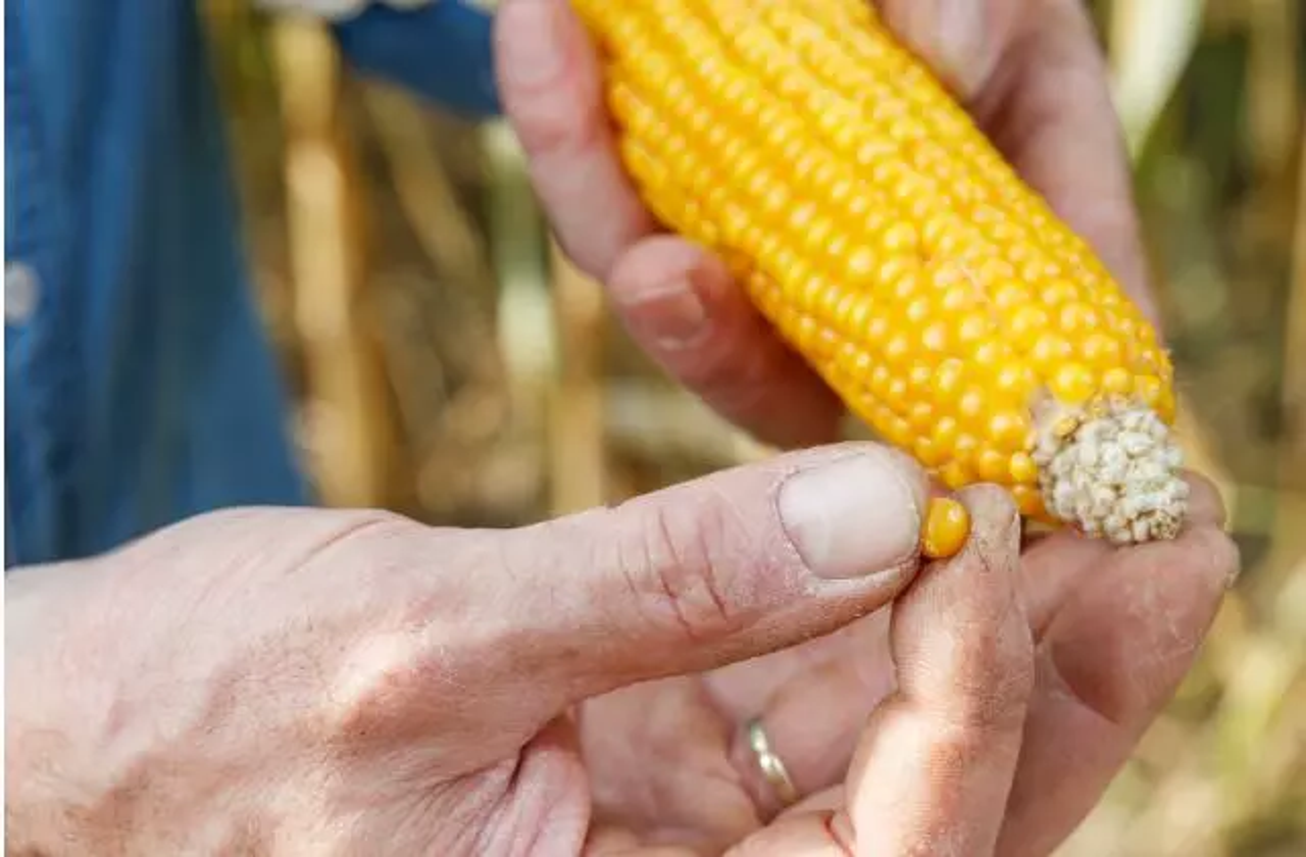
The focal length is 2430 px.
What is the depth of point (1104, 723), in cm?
31.9
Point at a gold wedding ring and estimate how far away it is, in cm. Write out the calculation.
Location: (772, 764)
Opposite edges: (749, 721), (792, 804)
Span in pixels = √((792 - 749)² + (804 - 721)²) = 93 px
Real span ≈ 1.3 cm
Depth = focal length × real span / span in pixels = 2430 × 1.3 / 93 = 34.0 cm
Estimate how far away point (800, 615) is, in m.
0.283
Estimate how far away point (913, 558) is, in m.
0.280
